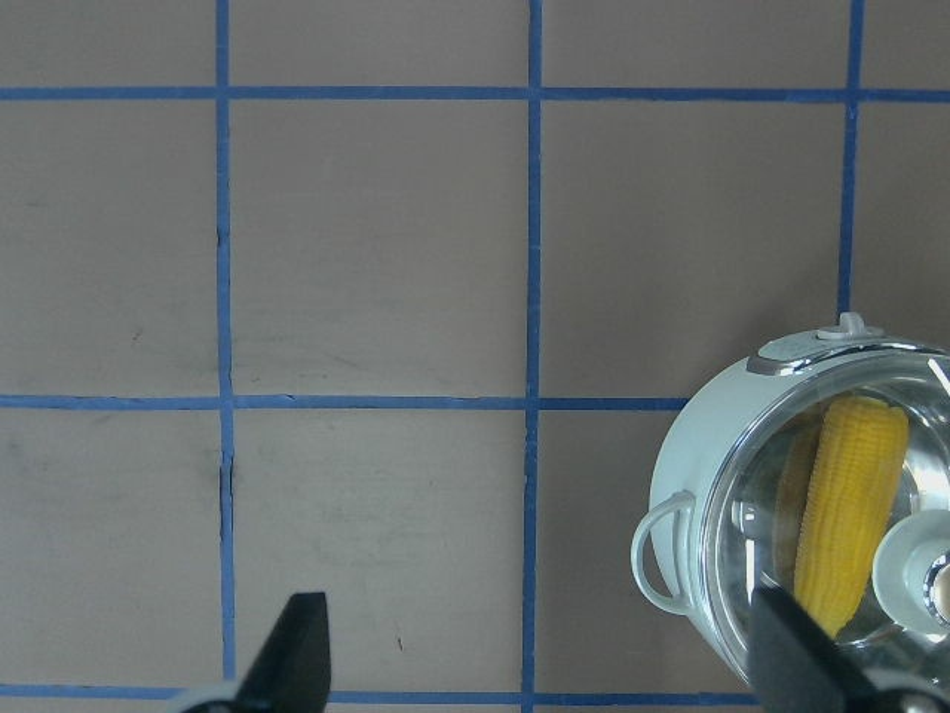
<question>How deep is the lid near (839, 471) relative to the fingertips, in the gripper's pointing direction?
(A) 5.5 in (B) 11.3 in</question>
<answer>B</answer>
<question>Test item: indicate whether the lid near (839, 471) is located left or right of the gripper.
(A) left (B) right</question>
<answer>B</answer>
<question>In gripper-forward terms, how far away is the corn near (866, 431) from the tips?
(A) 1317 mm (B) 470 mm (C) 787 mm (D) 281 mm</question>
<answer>D</answer>
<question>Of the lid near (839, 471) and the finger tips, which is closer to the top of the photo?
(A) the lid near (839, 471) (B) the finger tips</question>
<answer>A</answer>
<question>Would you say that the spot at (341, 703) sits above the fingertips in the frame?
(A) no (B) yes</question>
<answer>A</answer>
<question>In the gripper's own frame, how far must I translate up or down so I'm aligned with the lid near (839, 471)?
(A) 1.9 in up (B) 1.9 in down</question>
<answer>B</answer>
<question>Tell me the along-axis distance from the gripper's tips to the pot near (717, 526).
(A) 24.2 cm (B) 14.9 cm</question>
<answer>A</answer>
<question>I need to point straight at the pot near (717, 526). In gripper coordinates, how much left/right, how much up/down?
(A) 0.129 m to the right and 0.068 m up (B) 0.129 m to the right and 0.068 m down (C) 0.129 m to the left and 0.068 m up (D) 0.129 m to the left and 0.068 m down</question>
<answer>B</answer>
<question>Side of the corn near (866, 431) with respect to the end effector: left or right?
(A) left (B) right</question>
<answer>B</answer>
